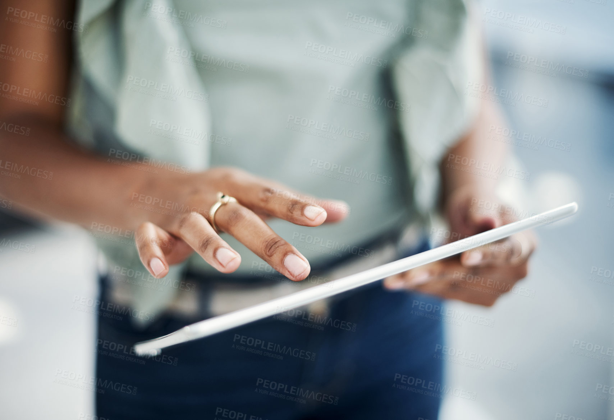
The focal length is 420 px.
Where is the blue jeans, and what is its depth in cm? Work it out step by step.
Pixel: (282, 366)
Opposite edges: (98, 378), (435, 354)
Apparent span = sqrt((435 - 98)^2 + (378 - 354)^2) = 338 px
Physical span: about 28.1 cm
Distance from the camera = focal length * physical span / apparent span = 420 * 28.1 / 338 = 34.9 cm
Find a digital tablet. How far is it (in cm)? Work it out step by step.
Pixel: (346, 282)
Opposite edges: (134, 349), (576, 208)
Apparent span = sqrt((576 - 134)^2 + (349 - 208)^2) = 464 px
Physical span: about 24.0 cm
Distance from the camera = focal length * physical span / apparent span = 420 * 24.0 / 464 = 21.7 cm
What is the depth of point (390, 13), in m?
0.313
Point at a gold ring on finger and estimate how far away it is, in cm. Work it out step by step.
Pixel: (216, 206)
Opposite edges: (211, 226), (225, 195)
Apparent span = sqrt((225 - 211)^2 + (226 - 195)^2) = 34 px
Physical span: about 1.9 cm
Distance from the camera = focal length * physical span / apparent span = 420 * 1.9 / 34 = 23.5 cm
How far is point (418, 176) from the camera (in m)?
0.341
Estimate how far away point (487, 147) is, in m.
0.375
